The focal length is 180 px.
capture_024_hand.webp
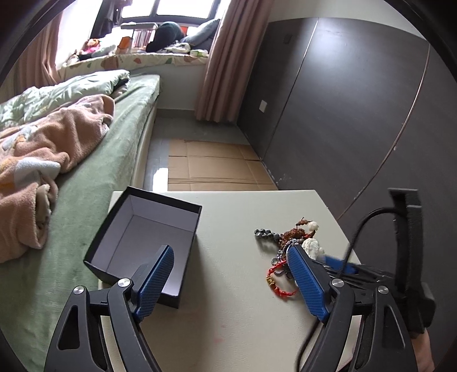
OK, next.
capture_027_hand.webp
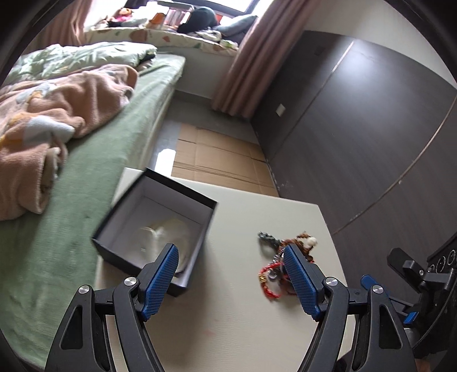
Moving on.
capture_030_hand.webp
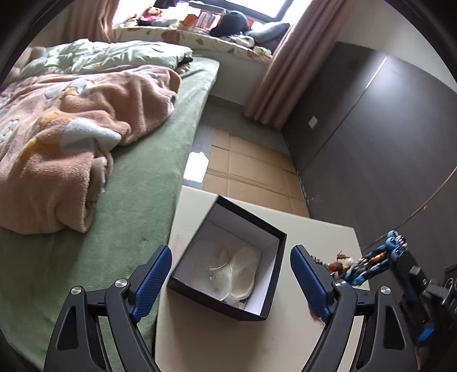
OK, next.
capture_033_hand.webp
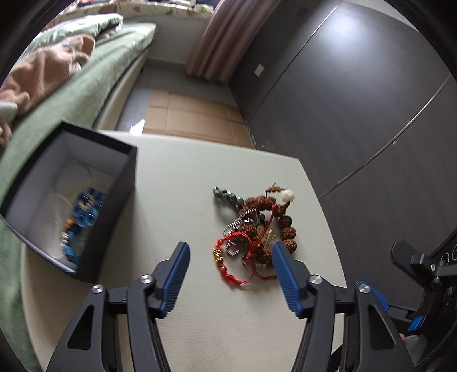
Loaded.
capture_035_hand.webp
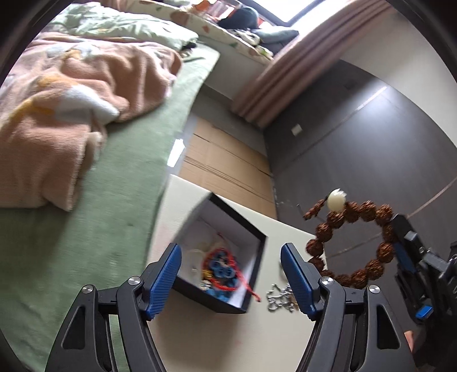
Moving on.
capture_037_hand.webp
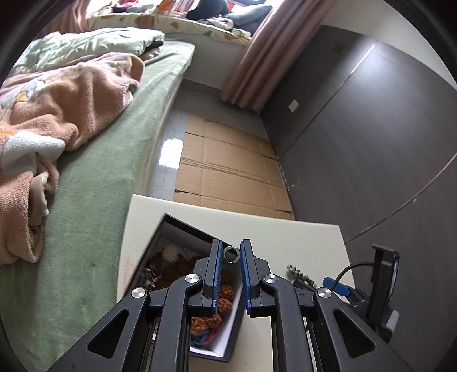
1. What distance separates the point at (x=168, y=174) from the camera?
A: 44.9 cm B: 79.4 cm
B
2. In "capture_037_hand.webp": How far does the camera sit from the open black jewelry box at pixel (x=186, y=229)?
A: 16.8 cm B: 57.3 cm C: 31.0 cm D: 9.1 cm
A
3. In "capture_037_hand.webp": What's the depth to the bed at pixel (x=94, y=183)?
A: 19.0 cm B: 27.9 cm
A
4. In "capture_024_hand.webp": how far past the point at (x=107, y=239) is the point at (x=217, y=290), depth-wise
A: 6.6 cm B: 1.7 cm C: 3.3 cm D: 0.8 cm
C
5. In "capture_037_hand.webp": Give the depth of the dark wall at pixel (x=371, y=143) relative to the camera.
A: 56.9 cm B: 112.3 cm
A
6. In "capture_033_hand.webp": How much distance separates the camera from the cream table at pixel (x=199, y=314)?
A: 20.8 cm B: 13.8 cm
B
